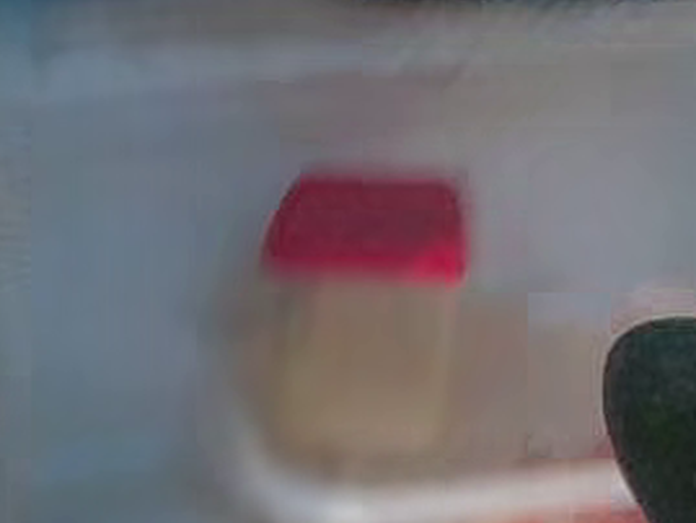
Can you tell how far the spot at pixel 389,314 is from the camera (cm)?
32.8
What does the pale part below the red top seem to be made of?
It looks like translucent plastic or glass, though the blur makes it hard to be sure.
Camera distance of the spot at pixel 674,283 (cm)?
48.6
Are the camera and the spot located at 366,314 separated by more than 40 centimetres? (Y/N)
N
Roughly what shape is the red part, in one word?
Trapezoid
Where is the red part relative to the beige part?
On top of it
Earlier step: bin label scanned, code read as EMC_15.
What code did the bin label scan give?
EMC_15
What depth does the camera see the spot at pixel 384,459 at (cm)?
34.4
